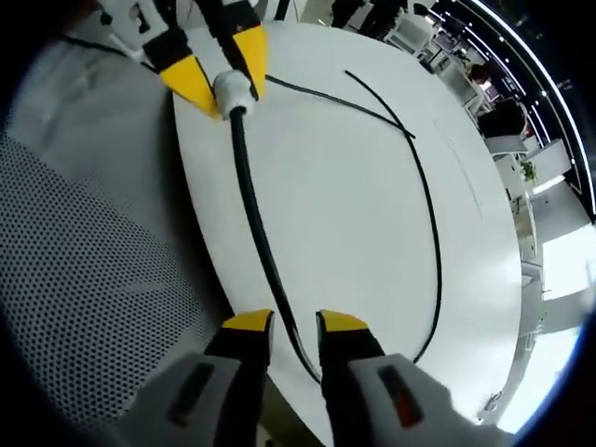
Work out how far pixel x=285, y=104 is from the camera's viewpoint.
about 232 mm
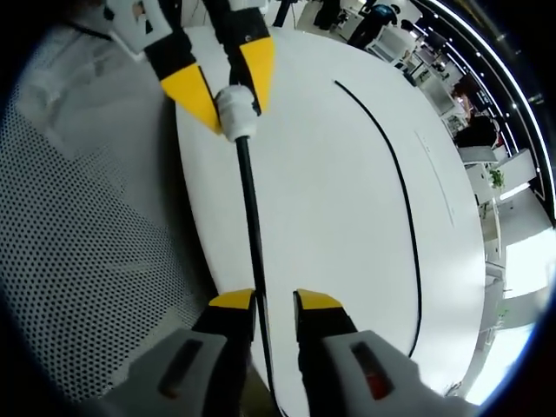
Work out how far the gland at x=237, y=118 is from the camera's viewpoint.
about 81 mm
